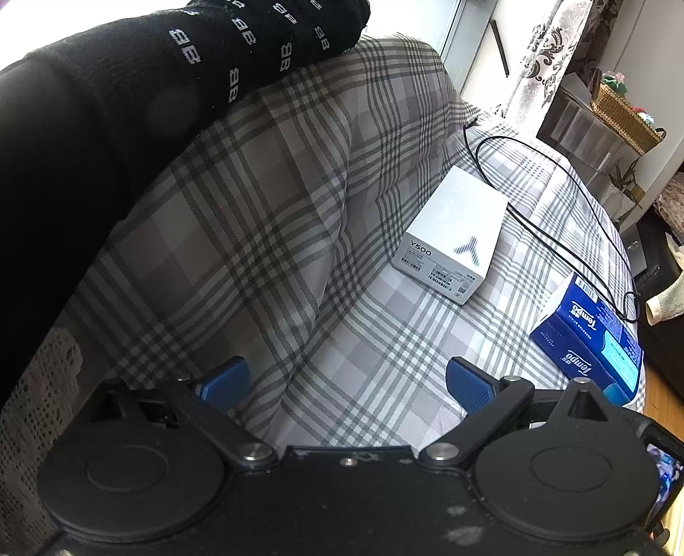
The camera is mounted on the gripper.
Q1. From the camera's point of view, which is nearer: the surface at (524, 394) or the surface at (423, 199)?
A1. The surface at (524, 394).

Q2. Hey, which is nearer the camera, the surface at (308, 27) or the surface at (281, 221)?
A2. That would be the surface at (308, 27).

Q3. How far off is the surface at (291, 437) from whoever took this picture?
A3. It's roughly 22.4 centimeters from the lens.

